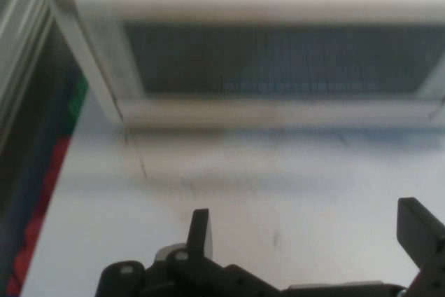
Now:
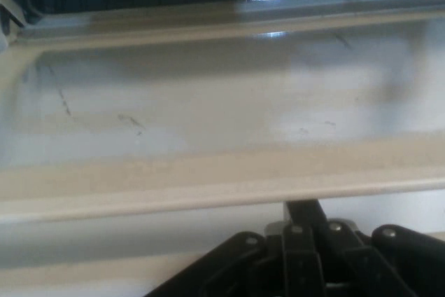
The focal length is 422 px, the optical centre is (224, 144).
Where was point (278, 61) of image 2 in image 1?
[294, 149]
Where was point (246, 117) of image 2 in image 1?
[270, 185]
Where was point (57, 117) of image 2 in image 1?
[135, 174]
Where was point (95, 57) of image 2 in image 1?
[166, 135]
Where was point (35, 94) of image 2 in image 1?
[121, 157]
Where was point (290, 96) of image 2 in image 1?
[302, 173]
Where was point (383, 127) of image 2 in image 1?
[369, 201]
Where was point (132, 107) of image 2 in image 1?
[189, 171]
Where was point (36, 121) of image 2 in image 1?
[120, 176]
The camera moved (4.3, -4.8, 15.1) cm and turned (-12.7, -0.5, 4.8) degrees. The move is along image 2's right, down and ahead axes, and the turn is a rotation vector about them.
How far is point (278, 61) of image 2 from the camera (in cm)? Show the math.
In image 1: (294, 149)
Lens distortion: small
Without the rotation = (294, 149) rotated by (12.7, 0.5, -4.8) degrees = (296, 48)
Disparity in x = 296 - 278 = 18 px
Pixels from centre = 296 - 224 = 72 px
Depth = (focal length * move right - pixels from centre * move ahead) / disparity = (422 * 4.3 - 72 * 15.1) / 18 = (1814.6 - 1087.2) / 18 = 727.4 / 18 = 40.4 cm
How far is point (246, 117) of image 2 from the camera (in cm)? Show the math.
In image 1: (270, 185)
Lens distortion: small
Without the rotation = (270, 185) rotated by (12.7, 0.5, -4.8) degrees = (273, 87)
Disparity in y = 87 - 117 = -30 px
Pixels from centre = 87 - 144 = -57 px
Depth = (focal length * move down - pixels from centre * move ahead) / disparity = (422 * (-4.8) - (-57) * 15.1) / (-30) = (-2025.6 - (-860.7)) / (-30) = -1164.9 / (-30) = 38.8 cm
